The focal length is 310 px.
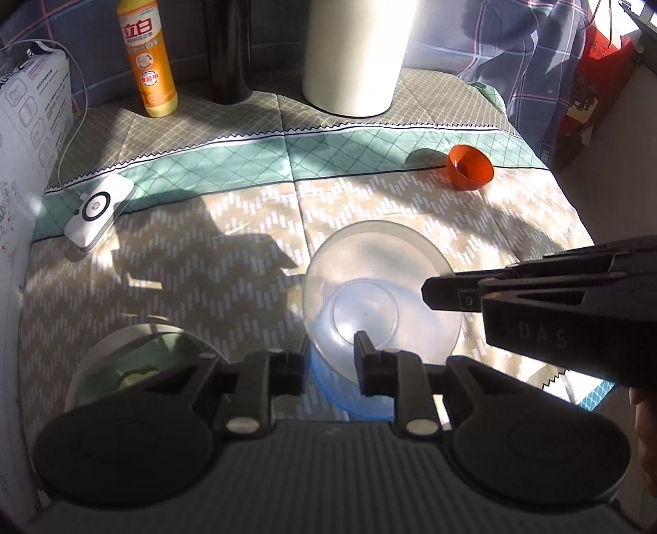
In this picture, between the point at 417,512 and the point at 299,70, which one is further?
the point at 299,70

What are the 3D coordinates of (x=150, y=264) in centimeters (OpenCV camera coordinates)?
(-18.1, 0.1, 26.7)

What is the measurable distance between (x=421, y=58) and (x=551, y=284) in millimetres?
603

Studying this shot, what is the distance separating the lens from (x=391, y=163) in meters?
0.37

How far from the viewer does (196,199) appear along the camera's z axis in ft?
1.01

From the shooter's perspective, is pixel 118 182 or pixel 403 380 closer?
pixel 403 380

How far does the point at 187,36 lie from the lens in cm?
34.8

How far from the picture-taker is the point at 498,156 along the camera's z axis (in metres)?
0.42

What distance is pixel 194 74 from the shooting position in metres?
0.41

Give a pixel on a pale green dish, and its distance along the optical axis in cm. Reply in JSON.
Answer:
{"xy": [135, 348], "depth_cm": 21.3}

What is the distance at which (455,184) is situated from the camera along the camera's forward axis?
0.36m

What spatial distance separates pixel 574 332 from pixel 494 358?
221mm

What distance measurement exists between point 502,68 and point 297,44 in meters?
0.46

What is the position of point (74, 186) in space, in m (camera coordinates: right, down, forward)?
(-0.358, -0.107, 0.303)

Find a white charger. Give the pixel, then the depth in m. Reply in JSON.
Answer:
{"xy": [101, 209], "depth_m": 0.272}

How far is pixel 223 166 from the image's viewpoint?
336mm

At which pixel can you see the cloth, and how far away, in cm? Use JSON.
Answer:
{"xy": [205, 262], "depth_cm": 27.5}

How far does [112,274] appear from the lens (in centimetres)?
25.6

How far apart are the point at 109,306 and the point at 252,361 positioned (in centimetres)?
24.3

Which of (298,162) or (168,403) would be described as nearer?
(168,403)
